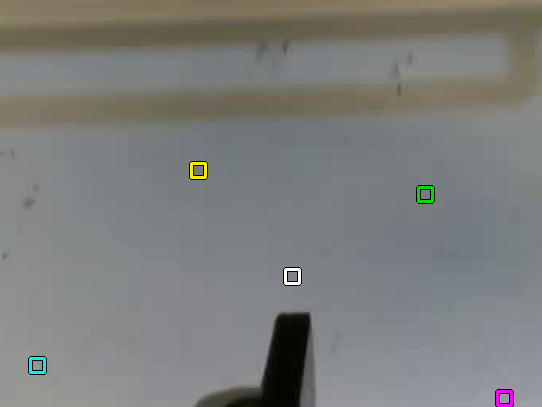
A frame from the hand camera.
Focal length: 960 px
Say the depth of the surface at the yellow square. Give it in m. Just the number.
0.488

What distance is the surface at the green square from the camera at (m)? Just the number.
0.477

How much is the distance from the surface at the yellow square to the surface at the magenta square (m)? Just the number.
0.186

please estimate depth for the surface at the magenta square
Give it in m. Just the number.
0.436

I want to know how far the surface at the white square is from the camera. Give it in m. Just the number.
0.464

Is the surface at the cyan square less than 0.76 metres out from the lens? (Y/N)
Y

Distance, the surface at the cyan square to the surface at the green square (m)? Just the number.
0.201

